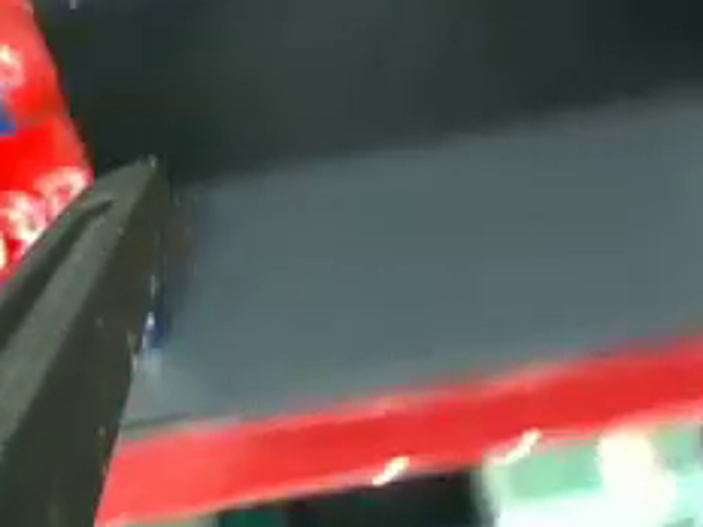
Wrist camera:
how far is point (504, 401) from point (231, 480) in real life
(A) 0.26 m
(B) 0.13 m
B
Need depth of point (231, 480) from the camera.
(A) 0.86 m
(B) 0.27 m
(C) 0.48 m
C
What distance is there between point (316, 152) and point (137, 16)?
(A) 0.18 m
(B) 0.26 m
A
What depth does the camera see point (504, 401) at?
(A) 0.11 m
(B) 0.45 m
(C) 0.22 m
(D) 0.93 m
B
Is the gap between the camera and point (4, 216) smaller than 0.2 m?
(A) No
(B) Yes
A
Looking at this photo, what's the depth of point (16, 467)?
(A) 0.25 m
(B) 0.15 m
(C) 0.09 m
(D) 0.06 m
C
